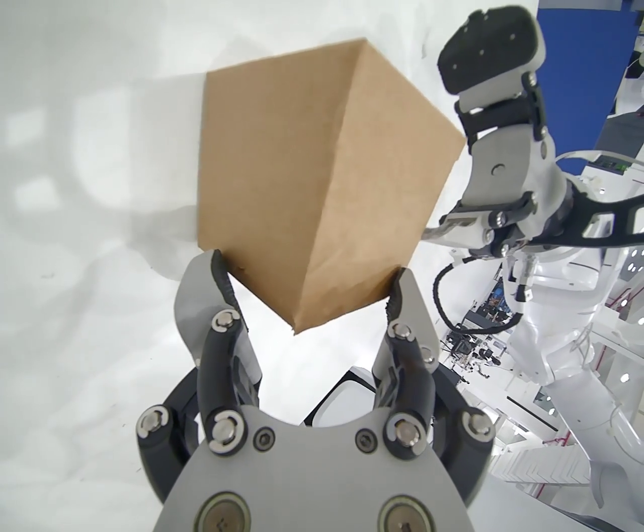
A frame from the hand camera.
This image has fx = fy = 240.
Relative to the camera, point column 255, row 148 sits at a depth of 8.3 centimetres.
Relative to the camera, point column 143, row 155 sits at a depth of 9.7 centimetres.
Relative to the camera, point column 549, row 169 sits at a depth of 15.0 centimetres.
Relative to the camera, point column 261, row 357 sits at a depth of 21.7 centimetres.
